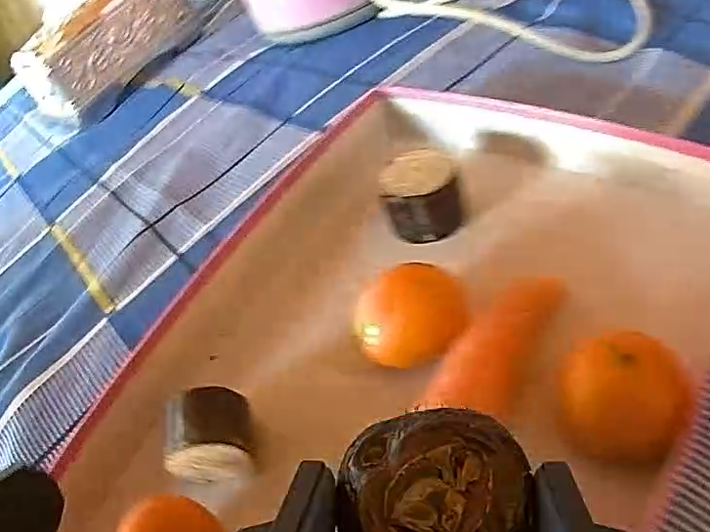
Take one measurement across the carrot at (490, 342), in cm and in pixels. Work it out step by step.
Real span: about 2.6 cm
Opposite edges: (465, 330), (534, 364)
Span in the image = sqrt((534 - 465)^2 + (364 - 330)^2) = 77 px
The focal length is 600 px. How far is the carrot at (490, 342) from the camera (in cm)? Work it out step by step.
Depth = focal length * real span / span in the image = 600 * 2.6 / 77 = 20.3 cm
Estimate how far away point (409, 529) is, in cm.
11.1
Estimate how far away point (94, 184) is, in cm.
39.4
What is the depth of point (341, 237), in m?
0.270
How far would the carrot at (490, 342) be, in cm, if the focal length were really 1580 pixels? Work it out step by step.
Depth = focal length * real span / span in the image = 1580 * 2.6 / 77 = 53.4 cm
